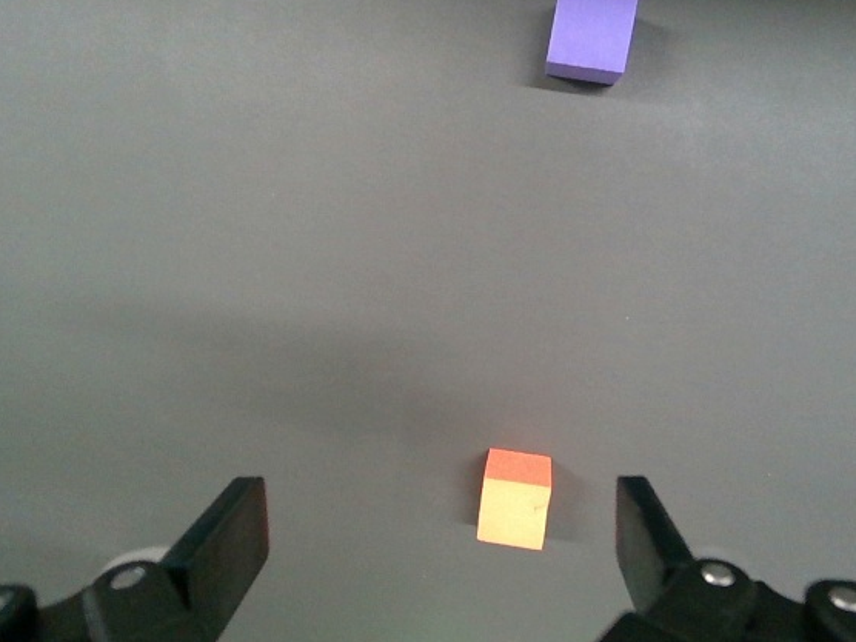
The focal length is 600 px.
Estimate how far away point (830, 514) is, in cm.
54.9
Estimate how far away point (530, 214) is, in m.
0.539
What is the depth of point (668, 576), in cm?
11.2
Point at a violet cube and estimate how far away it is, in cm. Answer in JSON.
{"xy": [593, 16], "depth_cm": 45.3}
